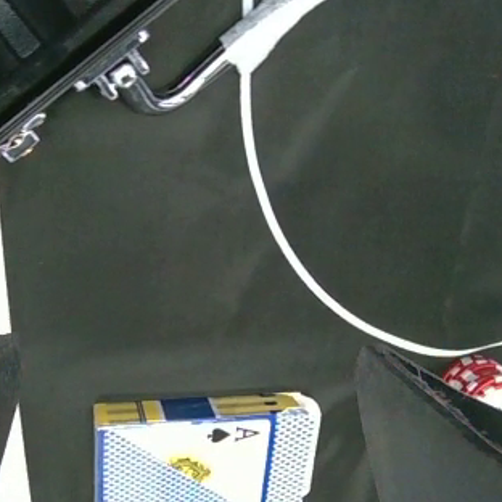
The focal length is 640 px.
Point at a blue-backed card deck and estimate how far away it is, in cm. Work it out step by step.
Position in the image: (181, 460)
Endpoints: (96, 468), (313, 457)
Span in pixels = √((313 − 96)² + (468 − 457)²) = 217 px
Physical span ≈ 11.4 cm
Distance = focal length × physical span / span in pixels = 640 × 11.4 / 217 = 33.6 cm
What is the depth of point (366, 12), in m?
0.280
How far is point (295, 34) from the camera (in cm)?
27.7
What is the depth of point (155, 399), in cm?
32.5
